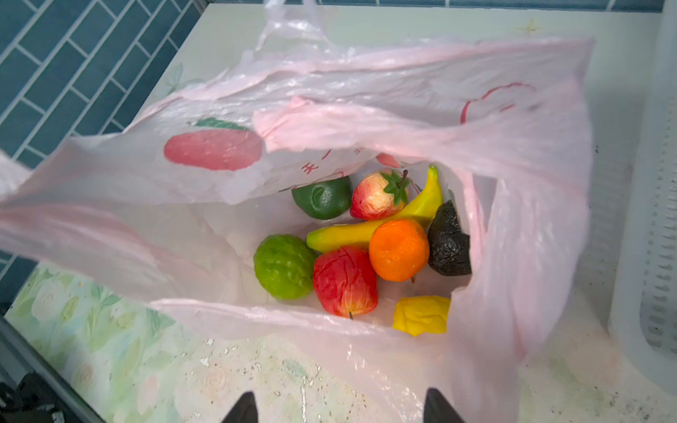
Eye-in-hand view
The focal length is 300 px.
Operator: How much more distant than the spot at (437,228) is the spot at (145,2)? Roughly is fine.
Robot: 36 cm
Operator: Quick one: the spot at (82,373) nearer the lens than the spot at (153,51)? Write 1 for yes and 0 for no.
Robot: 1
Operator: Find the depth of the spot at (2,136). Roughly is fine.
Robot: 50 cm
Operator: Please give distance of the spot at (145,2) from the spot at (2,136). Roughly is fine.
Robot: 36 cm
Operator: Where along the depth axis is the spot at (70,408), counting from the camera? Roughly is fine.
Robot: 38 cm
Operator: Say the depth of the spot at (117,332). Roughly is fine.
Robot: 42 cm
